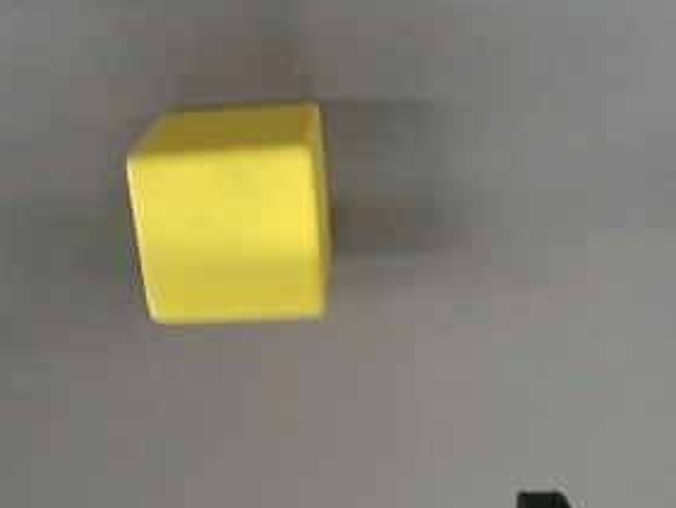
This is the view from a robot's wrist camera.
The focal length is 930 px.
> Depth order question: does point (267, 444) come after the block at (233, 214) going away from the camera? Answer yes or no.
yes
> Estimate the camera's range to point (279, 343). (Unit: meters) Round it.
around 0.32 meters
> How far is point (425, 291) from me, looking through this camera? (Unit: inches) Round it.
around 12 inches
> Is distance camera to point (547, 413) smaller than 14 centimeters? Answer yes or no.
no
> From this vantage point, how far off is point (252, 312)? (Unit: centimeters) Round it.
around 26 centimeters
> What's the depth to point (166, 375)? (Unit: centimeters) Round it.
around 33 centimeters
